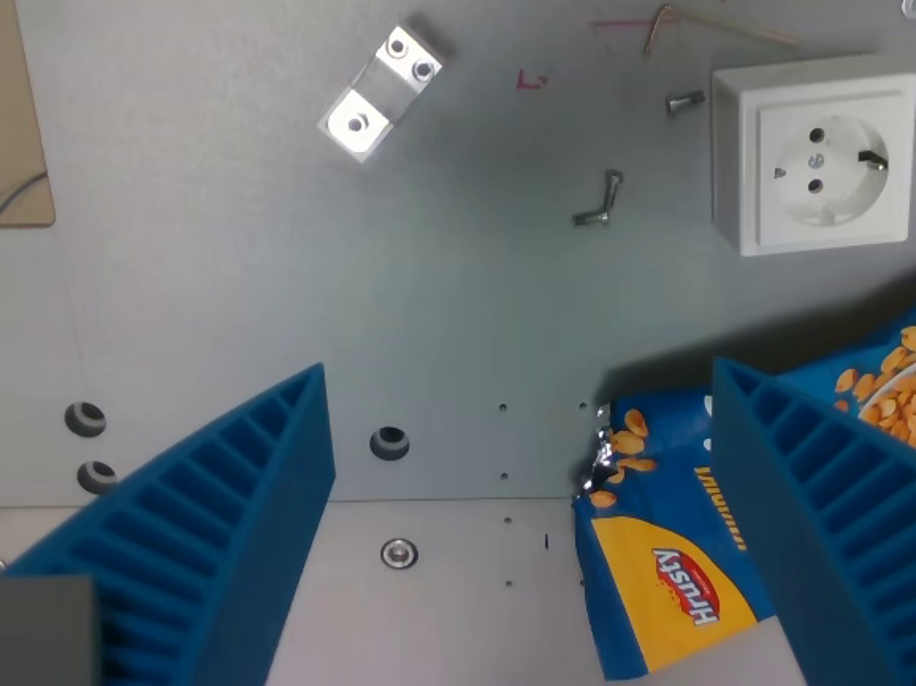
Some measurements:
- how far is the grey metal bench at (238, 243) from the thin bent hex key at (766, 34) in real life
A. 23.9 centimeters
B. 42.0 centimeters
C. 73.9 centimeters
- A.
- From the image, estimate how long the small shiny metal bracket really is.
A. 1.3 centimeters
B. 5.4 centimeters
C. 2.7 centimeters
D. 0.7 centimeters
- B.
- Between the white wall socket at (816, 159) and the blue peanut bag at (706, 558), what's the distance?
A. 18.7 centimeters
B. 9.2 centimeters
- A.
- Does the small shiny metal bracket stretch wider than 1 centimeter?
A. Yes
B. No
- A.
- Which is closest to the camera between the blue peanut bag and the white wall socket?
A. the white wall socket
B. the blue peanut bag
- A.
